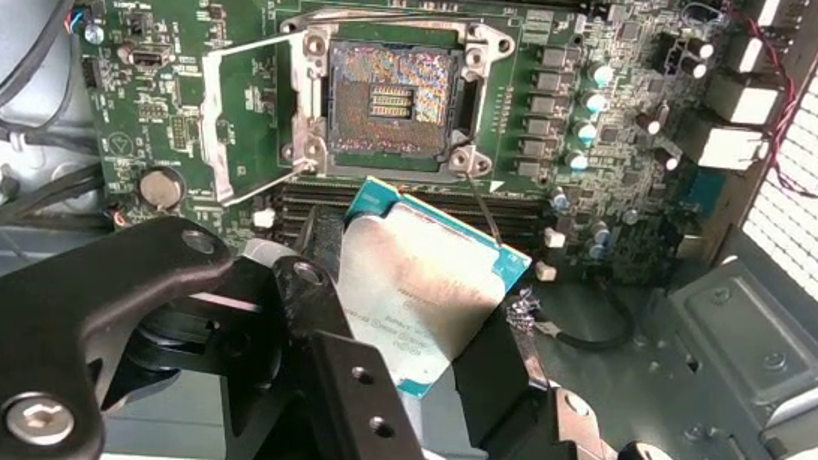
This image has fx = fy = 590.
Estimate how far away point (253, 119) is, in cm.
28.3
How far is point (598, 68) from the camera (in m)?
0.262
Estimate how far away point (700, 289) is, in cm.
26.9
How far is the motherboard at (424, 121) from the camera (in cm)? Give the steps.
Real size ≈ 30.3 cm
Opposite edges: (96, 121), (766, 121)
Apparent size = 766 - 96 = 670 px
Depth = focal length × real size / apparent size = 590 × 30.3 / 670 = 26.7 cm
